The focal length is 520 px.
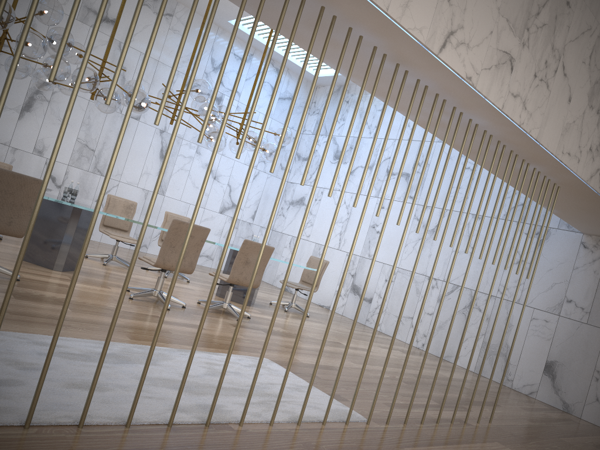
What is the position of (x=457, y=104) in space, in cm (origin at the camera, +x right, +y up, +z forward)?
(119, 92, 395)

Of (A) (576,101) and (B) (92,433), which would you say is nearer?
(B) (92,433)

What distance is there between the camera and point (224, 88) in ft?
37.1

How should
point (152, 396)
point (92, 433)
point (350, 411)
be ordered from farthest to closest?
point (350, 411), point (152, 396), point (92, 433)

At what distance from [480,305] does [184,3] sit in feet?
26.1

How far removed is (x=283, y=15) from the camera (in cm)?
277

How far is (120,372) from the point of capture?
10.7 ft

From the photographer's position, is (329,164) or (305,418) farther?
(329,164)

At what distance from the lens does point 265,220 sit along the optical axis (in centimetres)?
1261

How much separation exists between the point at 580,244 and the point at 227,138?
7.31 metres

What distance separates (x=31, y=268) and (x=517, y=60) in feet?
17.2

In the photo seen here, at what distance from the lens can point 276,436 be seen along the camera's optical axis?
308 cm

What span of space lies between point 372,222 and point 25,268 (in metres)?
6.64

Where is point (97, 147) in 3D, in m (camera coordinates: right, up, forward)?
(-3.82, 1.45, 9.81)

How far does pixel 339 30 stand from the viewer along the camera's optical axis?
329 cm

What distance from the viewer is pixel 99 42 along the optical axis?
9509 mm

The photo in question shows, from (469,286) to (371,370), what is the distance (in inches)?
137

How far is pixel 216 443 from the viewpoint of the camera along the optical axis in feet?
8.99

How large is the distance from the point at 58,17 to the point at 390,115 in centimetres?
714

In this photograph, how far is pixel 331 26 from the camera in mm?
2994

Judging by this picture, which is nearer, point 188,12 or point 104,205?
point 104,205

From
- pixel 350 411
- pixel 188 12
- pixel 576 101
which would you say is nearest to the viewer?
pixel 350 411

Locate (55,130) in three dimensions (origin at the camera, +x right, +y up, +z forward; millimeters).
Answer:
(-4365, 1692, 9293)
